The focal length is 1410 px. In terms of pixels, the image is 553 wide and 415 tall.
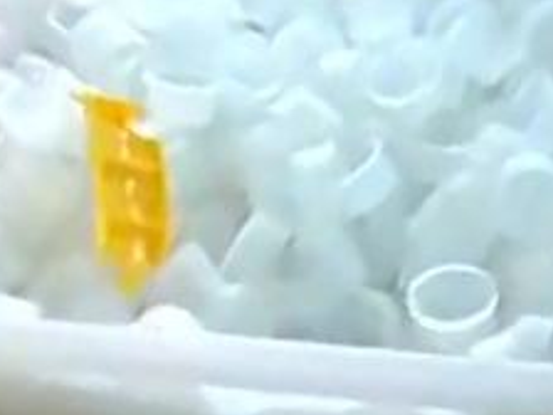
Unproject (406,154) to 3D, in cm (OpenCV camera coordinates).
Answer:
(4.8, -2.0, 52.7)

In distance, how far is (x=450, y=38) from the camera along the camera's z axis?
0.555 meters

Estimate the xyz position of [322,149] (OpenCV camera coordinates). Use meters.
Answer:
(0.016, -0.021, 0.513)

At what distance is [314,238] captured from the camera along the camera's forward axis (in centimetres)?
50.2

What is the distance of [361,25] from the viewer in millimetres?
581

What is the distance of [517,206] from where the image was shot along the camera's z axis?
48.8 centimetres

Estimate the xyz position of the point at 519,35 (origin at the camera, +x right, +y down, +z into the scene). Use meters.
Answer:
(0.094, -0.066, 0.550)

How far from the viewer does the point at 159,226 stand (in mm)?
493

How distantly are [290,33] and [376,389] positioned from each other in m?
0.183

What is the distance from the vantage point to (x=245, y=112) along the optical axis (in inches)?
20.90

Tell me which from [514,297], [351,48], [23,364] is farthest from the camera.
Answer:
[351,48]

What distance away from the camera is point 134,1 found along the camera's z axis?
571 mm

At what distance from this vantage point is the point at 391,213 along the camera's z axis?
0.514m

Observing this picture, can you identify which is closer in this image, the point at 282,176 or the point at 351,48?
the point at 282,176

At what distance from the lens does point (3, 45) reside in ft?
1.855

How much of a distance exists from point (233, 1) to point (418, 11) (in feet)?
0.249

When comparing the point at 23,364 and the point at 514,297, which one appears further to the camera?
the point at 514,297

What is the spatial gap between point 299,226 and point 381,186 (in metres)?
0.034

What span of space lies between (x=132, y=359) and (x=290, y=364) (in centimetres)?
4.9

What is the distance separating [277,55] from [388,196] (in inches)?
3.15

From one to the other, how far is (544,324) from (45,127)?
190 millimetres

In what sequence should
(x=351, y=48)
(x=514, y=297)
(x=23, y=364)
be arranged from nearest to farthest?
(x=23, y=364), (x=514, y=297), (x=351, y=48)

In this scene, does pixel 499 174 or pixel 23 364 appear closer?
pixel 23 364
